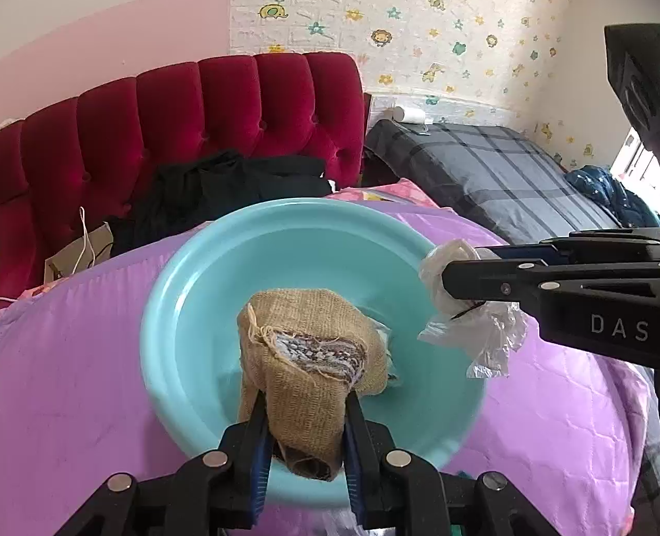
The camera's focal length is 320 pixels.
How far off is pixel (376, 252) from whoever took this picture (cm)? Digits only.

32

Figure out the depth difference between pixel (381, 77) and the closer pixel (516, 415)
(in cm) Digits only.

86

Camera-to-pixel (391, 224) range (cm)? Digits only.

31

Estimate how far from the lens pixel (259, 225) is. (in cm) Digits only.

31

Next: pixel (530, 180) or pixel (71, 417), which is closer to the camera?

pixel (71, 417)

